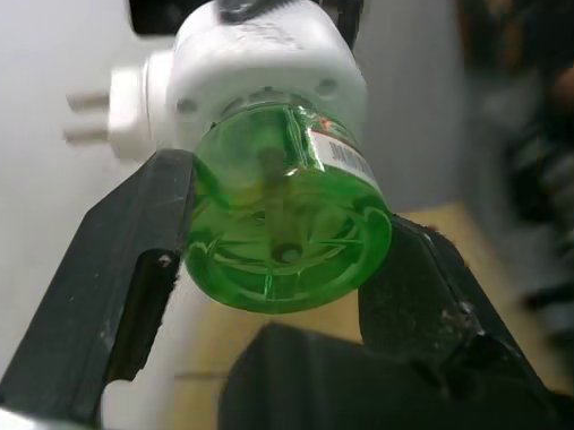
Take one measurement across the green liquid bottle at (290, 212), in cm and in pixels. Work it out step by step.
Physical span ≈ 4.7 cm
Edge pixels: (281, 312), (301, 107)
Span in pixels = √((301 - 281)² + (312 - 107)²) = 206 px
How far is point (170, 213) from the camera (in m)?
0.073
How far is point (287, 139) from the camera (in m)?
0.095
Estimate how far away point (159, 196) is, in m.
0.078
